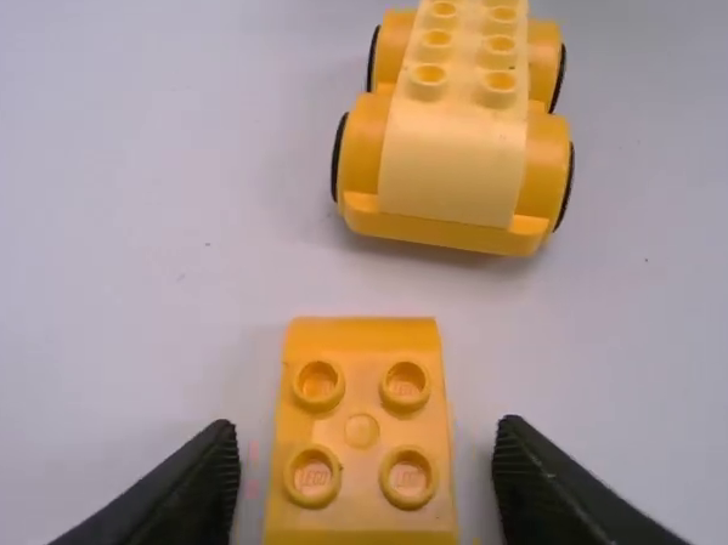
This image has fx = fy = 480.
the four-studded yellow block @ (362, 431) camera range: 8.5cm.
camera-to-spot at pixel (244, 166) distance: 15.5cm.
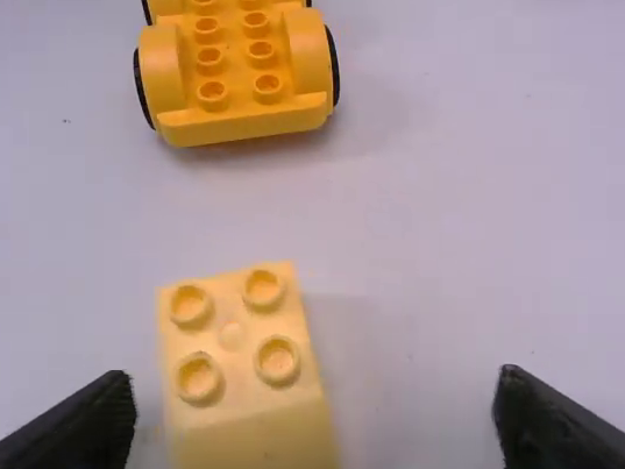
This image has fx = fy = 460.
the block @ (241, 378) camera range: 9.0cm.
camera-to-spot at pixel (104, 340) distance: 11.9cm.
